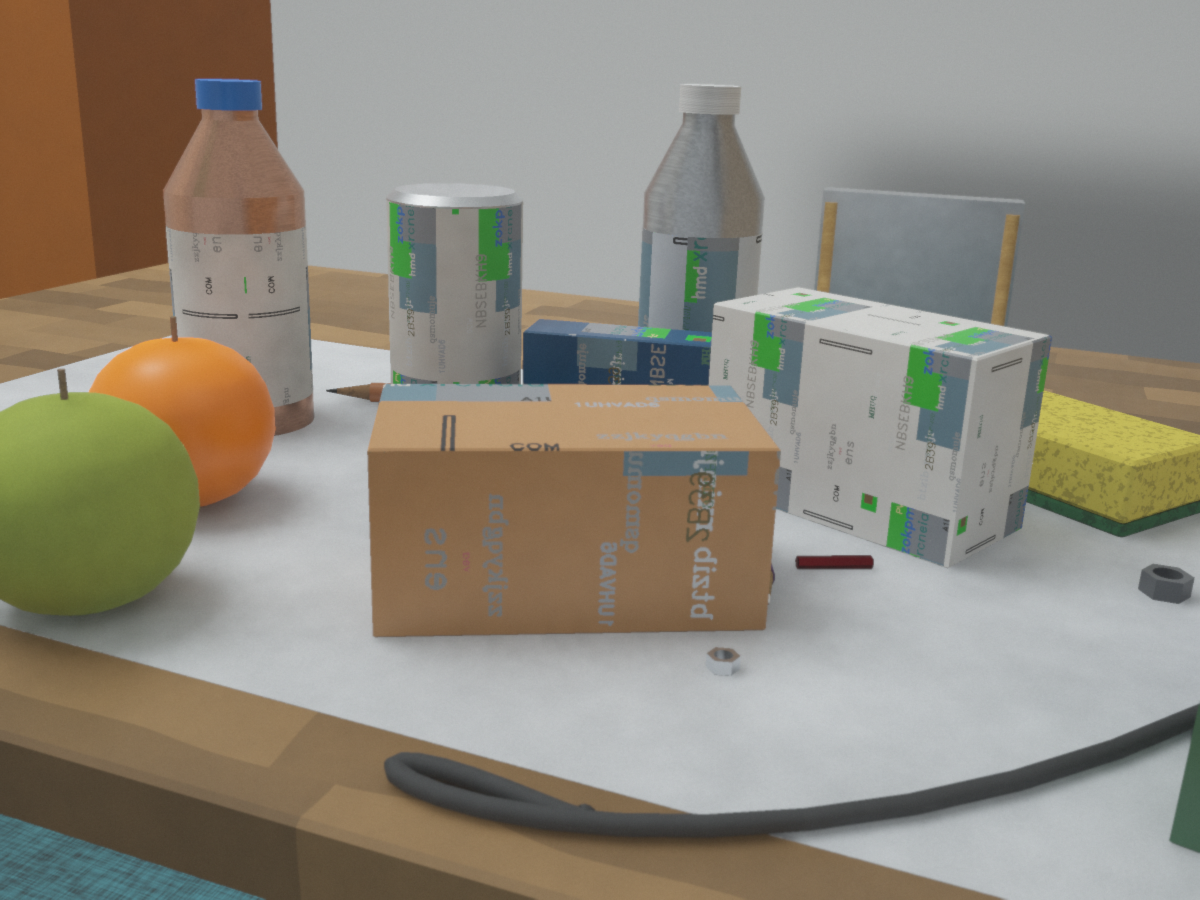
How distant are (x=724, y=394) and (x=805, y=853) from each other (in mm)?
196

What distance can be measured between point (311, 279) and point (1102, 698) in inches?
30.15

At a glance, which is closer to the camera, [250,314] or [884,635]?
[884,635]

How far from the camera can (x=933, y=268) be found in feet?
8.50

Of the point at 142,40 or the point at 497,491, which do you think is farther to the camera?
the point at 142,40

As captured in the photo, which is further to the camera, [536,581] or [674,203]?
[674,203]

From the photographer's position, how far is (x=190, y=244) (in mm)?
563

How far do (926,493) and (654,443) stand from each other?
13.6 centimetres

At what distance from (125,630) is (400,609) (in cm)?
9.2

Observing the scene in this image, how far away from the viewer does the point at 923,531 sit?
473 millimetres

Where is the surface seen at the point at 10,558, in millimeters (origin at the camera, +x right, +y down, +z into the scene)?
(-183, 34, 370)

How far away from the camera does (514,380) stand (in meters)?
0.60

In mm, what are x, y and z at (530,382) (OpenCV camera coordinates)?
(-33, -32, 561)

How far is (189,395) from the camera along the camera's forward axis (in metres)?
0.47

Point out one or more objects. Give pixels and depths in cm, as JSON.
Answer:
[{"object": "nut", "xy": [1166, 583], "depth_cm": 44.4}]

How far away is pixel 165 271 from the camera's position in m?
1.00

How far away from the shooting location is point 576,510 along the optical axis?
0.39 m

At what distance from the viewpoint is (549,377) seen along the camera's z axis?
55.8 centimetres
